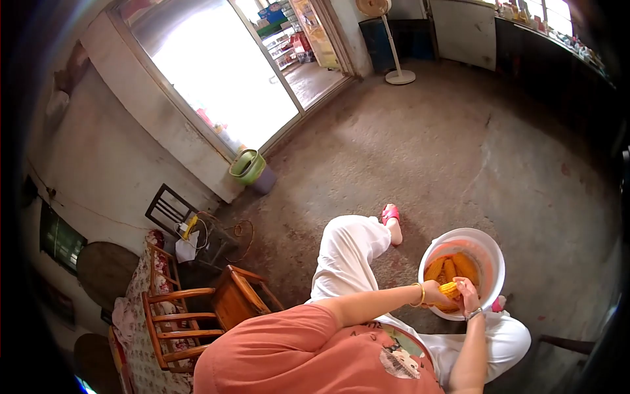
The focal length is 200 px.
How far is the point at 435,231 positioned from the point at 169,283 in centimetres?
164.8

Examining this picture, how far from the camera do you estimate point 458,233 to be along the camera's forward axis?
0.594 meters

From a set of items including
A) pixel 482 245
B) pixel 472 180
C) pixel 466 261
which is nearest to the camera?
pixel 482 245

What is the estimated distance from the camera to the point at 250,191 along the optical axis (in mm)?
1631

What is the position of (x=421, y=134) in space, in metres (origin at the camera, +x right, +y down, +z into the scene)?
(0.672, -0.477, 1.306)

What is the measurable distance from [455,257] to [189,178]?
69.28 inches

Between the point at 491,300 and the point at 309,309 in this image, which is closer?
the point at 309,309

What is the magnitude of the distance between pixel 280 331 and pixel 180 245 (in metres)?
1.369

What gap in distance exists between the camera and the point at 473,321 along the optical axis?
13.90 inches

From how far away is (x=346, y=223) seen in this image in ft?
2.124

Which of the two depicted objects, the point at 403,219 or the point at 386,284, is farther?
the point at 403,219

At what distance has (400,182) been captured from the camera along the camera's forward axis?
1.174 meters

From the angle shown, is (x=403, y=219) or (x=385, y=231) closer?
(x=385, y=231)

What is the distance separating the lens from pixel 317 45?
6.403 ft

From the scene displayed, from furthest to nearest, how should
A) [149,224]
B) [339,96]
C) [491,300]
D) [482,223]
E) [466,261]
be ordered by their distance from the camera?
[339,96], [149,224], [482,223], [466,261], [491,300]

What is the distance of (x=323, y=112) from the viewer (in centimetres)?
178.1

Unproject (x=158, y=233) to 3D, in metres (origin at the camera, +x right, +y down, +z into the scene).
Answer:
(-1.438, 0.287, 1.236)

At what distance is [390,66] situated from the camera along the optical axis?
169.5 cm

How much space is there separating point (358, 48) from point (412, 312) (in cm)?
218.6

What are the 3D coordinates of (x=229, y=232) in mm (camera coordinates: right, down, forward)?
(-827, 275, 1536)

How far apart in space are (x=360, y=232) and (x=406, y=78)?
5.994 feet

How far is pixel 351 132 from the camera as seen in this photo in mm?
1566

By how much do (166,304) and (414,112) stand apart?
222.3cm
